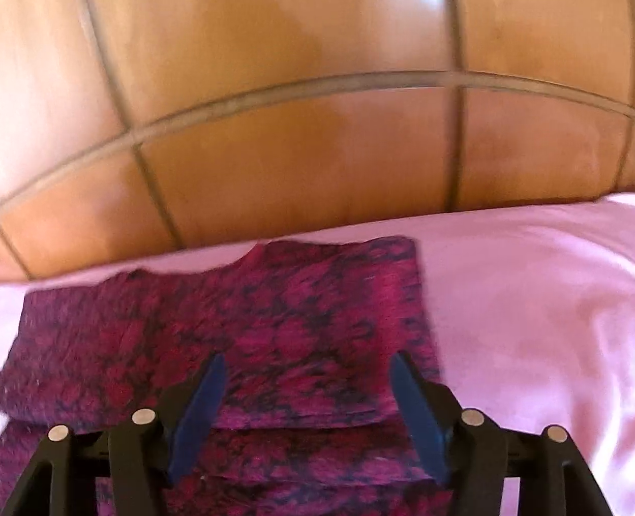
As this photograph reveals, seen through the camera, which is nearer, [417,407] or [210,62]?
[417,407]

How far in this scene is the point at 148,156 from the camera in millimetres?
340

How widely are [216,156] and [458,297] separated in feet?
1.008

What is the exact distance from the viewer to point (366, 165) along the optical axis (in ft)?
1.232

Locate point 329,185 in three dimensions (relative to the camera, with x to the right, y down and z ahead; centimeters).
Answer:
(1.6, -9.2, 39.4)

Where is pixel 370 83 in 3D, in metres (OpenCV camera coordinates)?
(0.058, -0.191, 0.301)

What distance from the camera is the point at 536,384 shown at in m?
0.172

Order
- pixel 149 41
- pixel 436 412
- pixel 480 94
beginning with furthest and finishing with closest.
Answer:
pixel 480 94 > pixel 149 41 > pixel 436 412

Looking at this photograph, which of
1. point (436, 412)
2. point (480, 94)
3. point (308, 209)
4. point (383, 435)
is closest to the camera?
point (436, 412)

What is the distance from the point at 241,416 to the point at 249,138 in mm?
298

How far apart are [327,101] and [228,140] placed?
0.121 m

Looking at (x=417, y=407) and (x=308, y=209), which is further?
(x=308, y=209)

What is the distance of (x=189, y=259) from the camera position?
36.9 centimetres

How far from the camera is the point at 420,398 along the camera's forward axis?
83 millimetres

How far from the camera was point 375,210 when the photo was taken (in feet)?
1.381

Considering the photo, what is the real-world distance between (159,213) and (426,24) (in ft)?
1.344

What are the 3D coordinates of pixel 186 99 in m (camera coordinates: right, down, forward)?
(-0.142, -0.179, 0.296)

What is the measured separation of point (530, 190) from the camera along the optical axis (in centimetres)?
39.9

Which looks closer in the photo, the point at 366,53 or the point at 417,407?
the point at 417,407

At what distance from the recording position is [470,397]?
0.575 ft

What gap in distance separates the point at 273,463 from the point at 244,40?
0.349 meters

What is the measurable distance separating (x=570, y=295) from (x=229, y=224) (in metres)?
0.423

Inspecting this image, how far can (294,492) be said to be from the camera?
131 millimetres
